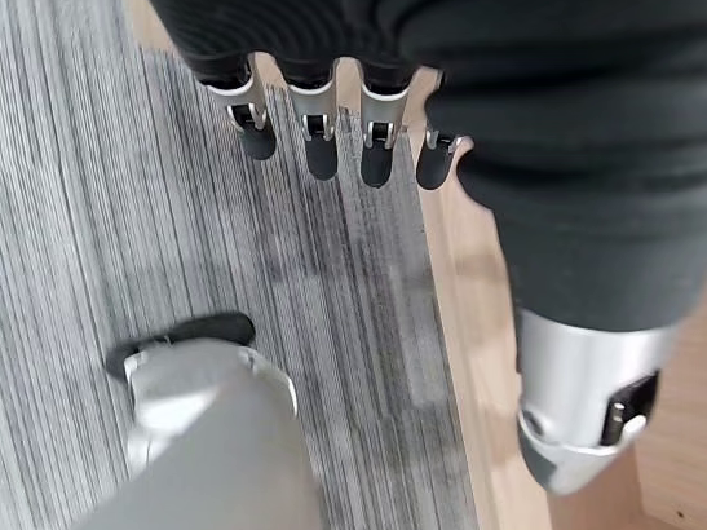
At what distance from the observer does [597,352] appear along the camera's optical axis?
0.07 metres

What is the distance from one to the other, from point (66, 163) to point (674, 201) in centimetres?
62.3

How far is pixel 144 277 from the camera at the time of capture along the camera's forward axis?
0.54m

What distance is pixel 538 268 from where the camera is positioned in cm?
6.4

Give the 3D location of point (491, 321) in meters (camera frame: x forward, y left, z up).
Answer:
(0.674, -0.230, -0.094)

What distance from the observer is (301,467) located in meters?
0.18

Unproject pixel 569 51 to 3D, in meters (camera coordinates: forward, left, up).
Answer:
(0.048, -0.025, 0.025)

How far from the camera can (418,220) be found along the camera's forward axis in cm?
69.6

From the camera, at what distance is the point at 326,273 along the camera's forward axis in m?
0.63

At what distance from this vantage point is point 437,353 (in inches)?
27.60

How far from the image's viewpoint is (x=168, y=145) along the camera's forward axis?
55.5 centimetres

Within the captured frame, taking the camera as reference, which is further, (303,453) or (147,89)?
(147,89)

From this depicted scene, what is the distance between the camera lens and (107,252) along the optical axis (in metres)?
0.52

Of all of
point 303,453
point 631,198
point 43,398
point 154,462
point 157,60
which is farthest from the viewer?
point 157,60

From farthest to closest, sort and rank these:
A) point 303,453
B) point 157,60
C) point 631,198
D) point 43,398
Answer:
1. point 157,60
2. point 43,398
3. point 303,453
4. point 631,198

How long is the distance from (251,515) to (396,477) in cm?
61.7

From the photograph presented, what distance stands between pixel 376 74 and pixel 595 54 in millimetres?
85

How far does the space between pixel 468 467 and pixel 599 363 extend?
73.9 centimetres

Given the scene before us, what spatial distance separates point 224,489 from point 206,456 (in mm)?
23

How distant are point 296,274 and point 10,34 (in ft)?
1.50

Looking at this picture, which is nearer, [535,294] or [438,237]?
[535,294]

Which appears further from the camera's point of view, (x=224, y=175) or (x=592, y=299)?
(x=224, y=175)

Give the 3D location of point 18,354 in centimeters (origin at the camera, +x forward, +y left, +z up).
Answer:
(48.5, 40.6, -10.9)
